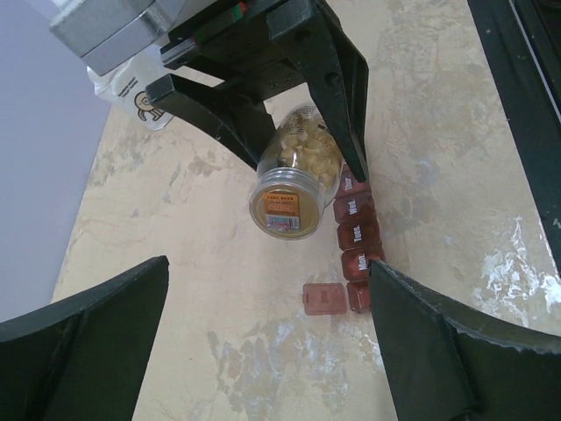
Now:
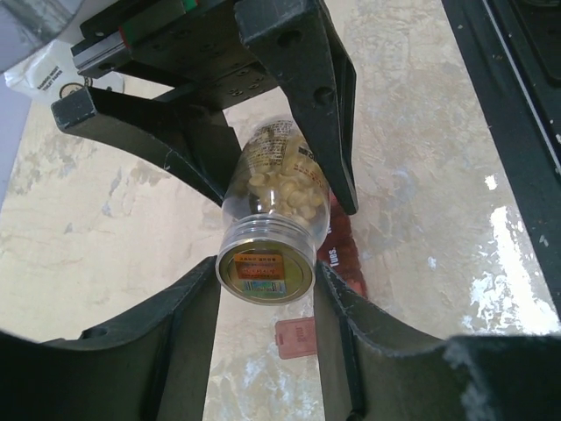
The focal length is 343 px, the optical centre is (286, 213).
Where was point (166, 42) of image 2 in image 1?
[224, 42]
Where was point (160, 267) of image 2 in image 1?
[209, 245]
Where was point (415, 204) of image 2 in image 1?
[435, 190]
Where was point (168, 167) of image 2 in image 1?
[219, 138]
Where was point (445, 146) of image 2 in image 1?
[466, 138]
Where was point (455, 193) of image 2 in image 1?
[472, 179]
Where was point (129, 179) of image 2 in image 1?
[186, 171]
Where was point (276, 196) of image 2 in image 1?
[298, 157]
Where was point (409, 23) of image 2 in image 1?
[439, 30]
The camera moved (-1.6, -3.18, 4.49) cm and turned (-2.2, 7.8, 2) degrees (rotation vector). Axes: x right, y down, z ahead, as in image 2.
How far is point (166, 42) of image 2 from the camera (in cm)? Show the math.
Same point in image 1: (224, 42)
Lens distortion: small
Without the rotation = (224, 42) rotated by (2.2, -7.8, -2) degrees = (166, 22)
Shift in y = 22 - 42 = -20 px
Pixels from centre = 22 - 213 = -191 px
Depth = (focal length * move down - pixels from centre * move ahead) / shift = (343 * (-3.18) - (-191) * 4.49) / (-20) = (-1090.74 - (-857.59)) / (-20) = -233.15 / (-20) = 11.7 cm
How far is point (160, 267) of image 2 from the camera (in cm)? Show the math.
Same point in image 1: (209, 245)
Lens distortion: small
Without the rotation = (209, 245) rotated by (2.2, -7.8, -2) degrees = (159, 236)
Shift in y = 236 - 267 = -31 px
Pixels from centre = 236 - 213 = 23 px
Depth = (focal length * move down - pixels from centre * move ahead) / shift = (343 * (-3.18) - 23 * 4.49) / (-31) = (-1090.74 - 103.27) / (-31) = -1194.01 / (-31) = 38.5 cm
